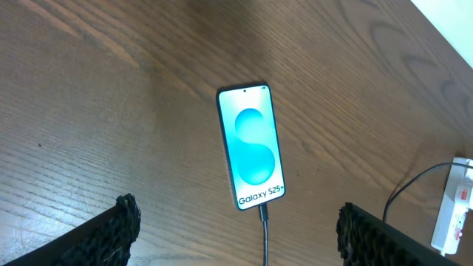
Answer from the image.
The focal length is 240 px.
in this photo, which way does the phone near x=244, y=100 have to slide to end up at the white adapter near x=457, y=199: right or left? right
Looking at the phone near x=244, y=100, would the white adapter near x=457, y=199 have to come closer to the camera or go farther from it to end up there? closer
In the picture, does the path from the phone near x=244, y=100 to the white adapter near x=457, y=199 go down or up? down
